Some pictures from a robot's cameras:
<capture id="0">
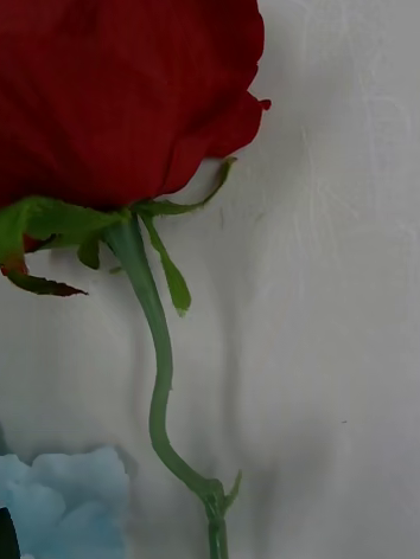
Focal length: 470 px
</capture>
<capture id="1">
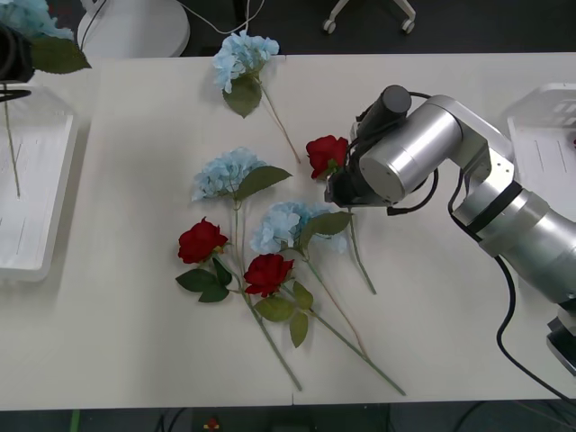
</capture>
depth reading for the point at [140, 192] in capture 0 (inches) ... 3.9
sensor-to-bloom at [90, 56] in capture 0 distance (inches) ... 3.2
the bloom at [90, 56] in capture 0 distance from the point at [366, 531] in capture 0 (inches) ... 6.3
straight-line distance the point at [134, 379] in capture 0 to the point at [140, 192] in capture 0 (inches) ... 3.0
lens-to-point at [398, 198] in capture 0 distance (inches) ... 5.3
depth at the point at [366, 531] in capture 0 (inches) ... 6.0
